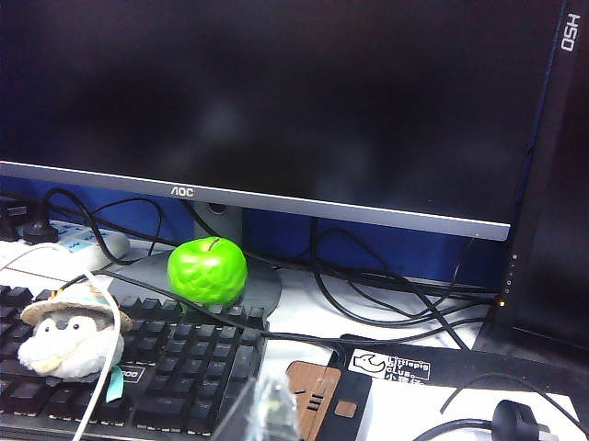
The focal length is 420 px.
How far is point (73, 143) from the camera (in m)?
0.433
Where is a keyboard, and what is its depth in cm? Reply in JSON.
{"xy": [184, 359], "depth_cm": 33.7}
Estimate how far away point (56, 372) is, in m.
0.293
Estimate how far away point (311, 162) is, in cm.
39.3
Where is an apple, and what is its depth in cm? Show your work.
Position in the image: (207, 270)
Endpoints: (167, 271), (248, 271)
Size in pixels = 248 - 167 = 81 px
True size: about 8.0 cm
Distance = focal length * true size / size in pixels = 420 * 8.0 / 81 = 41.5 cm
